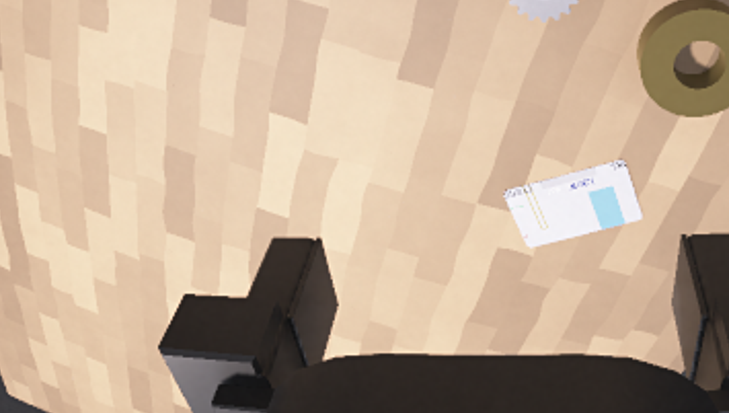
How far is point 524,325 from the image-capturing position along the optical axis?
0.556 meters

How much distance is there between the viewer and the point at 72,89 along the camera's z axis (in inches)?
19.94

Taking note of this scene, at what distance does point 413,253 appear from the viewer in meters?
0.530

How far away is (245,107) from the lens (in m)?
0.481

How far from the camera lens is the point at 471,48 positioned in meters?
0.416

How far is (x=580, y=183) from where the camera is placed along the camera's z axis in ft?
1.506

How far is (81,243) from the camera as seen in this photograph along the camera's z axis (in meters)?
0.612

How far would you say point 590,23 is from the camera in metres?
0.389
